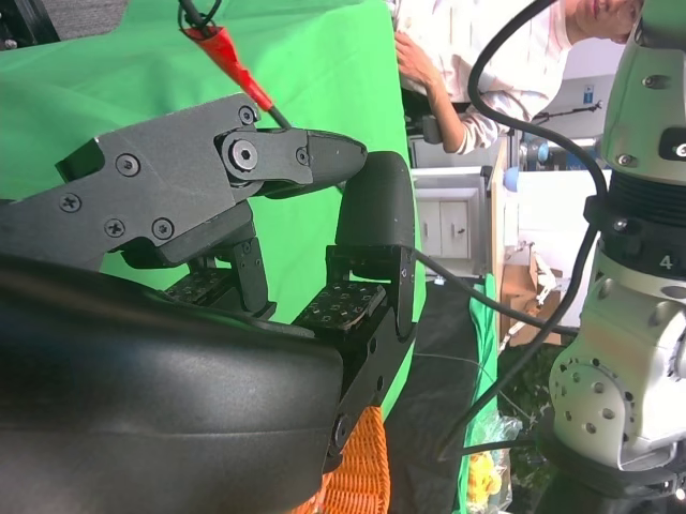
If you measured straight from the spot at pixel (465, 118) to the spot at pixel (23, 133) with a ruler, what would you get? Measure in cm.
Approx. 125.7cm.
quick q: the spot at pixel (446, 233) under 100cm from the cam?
No.
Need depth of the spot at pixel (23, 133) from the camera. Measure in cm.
Approx. 19.7cm.
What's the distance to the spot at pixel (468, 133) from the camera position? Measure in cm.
Approx. 124.8cm.
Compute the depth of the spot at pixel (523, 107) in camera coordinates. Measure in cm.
Approx. 130.7cm.
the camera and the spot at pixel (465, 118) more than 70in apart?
No.
